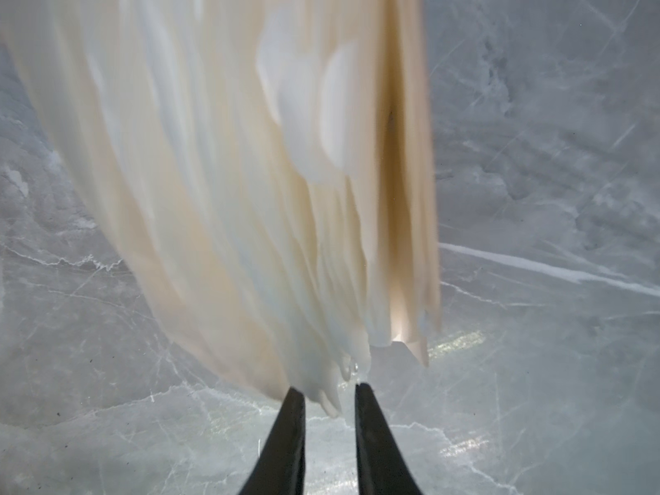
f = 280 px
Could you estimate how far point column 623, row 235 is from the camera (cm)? 13.2cm
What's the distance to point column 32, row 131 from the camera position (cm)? 18.0cm
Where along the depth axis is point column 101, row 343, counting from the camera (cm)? 17.6cm
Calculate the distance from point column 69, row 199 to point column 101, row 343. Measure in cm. 8.7cm
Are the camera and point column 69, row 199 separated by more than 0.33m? No
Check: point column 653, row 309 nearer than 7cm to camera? No
